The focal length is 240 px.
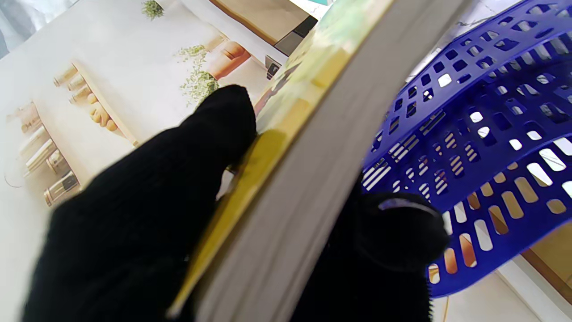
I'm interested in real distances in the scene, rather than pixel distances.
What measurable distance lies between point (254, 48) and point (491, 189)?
673 millimetres

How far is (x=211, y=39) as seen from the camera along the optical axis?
0.777m

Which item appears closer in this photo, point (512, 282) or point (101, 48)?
point (512, 282)

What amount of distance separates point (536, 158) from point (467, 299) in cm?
38.3

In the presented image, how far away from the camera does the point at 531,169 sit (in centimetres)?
28.1

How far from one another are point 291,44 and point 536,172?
0.630m

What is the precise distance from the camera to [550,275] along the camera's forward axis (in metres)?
0.512

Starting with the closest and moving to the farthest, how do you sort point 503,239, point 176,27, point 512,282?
point 503,239 → point 512,282 → point 176,27

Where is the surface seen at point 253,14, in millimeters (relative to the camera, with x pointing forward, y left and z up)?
(777, 74, 494)

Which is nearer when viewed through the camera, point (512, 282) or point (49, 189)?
point (512, 282)

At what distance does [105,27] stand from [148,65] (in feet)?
0.927

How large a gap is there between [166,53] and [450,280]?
907 mm

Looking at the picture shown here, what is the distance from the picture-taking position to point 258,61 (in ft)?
2.360

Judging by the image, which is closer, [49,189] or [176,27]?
[49,189]

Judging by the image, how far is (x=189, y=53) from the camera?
77.6 centimetres

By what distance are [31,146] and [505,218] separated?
116.5cm

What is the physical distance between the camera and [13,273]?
0.650 m

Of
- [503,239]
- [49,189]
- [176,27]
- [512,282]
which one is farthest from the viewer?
[176,27]

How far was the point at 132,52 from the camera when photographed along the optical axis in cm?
82.0

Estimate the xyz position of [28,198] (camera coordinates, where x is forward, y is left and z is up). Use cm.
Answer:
(72.0, 74.5, -8.8)

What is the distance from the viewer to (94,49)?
2.806 ft

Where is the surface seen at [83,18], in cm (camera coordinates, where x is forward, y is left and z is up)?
(90.7, 72.8, 56.9)

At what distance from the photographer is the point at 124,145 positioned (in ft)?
2.338
